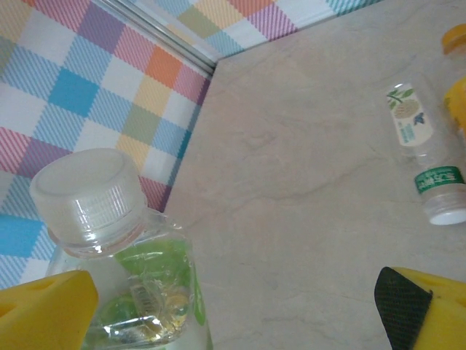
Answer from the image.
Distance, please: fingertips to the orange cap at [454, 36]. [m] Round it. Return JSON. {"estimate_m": 0.38}
